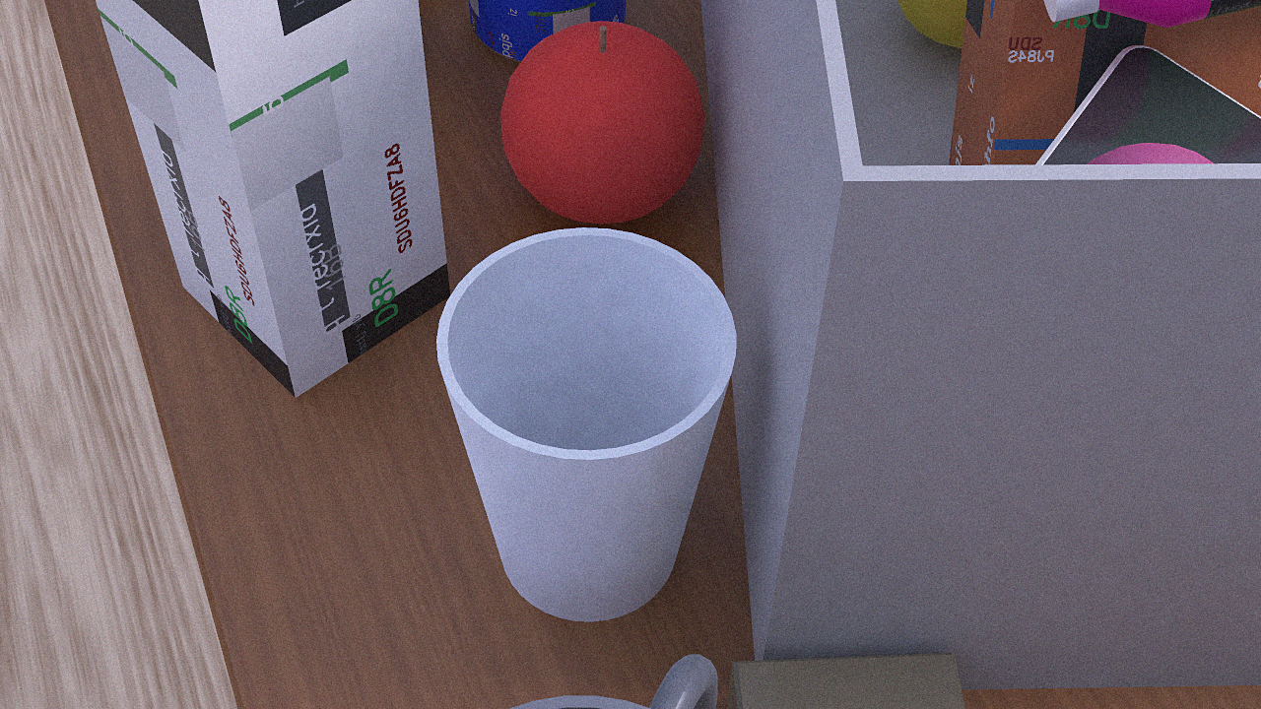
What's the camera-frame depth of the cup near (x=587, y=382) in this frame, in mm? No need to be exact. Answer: The cup near (x=587, y=382) sits about 504 millimetres away.
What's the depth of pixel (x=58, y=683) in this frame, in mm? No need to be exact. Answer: Pixel (x=58, y=683) sits about 1432 millimetres away.
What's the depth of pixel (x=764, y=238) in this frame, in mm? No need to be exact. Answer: Pixel (x=764, y=238) sits about 457 millimetres away.
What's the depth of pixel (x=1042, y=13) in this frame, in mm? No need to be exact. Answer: Pixel (x=1042, y=13) sits about 523 millimetres away.
